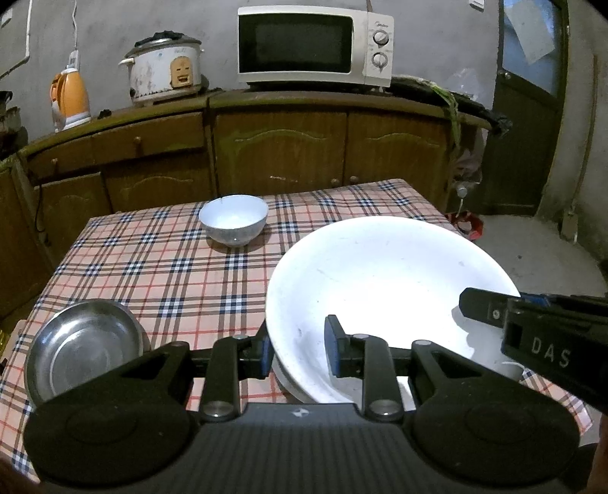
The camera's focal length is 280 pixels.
### I need the actual distance from point (130, 68) to the big white plate at (380, 289), not the on-screen one.
approx. 104.9 cm

### Which of point (486, 161) or point (311, 300) is the shorter distance from the camera?
point (311, 300)

### What's the depth to the big white plate at (380, 289)?
approx. 20.0 cm

### Based on this photo, what's the distance between point (168, 229) and point (172, 350)?
approx. 56.3 cm

### Work out which of point (92, 247) and point (172, 350) is closer to the camera.
point (172, 350)

### what is distance of point (130, 68) to the camera
approx. 67.2 cm

### Which one is less deep in the scene, point (314, 306) or point (168, 229)?
point (314, 306)

